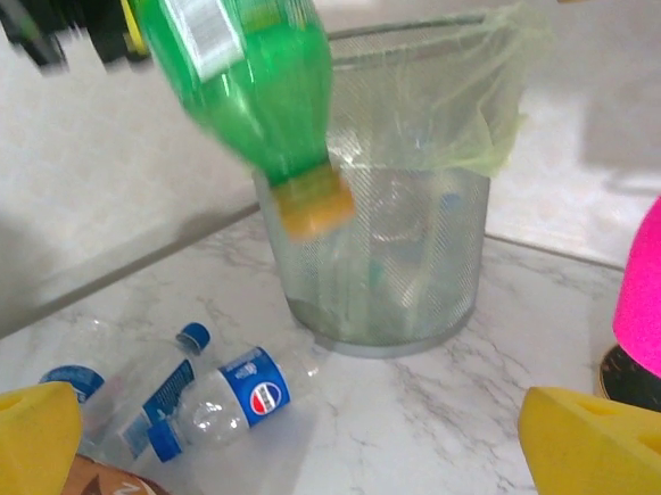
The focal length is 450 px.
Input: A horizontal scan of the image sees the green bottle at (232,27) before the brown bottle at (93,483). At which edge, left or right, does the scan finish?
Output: left
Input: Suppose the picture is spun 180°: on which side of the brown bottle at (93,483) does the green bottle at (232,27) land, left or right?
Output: left
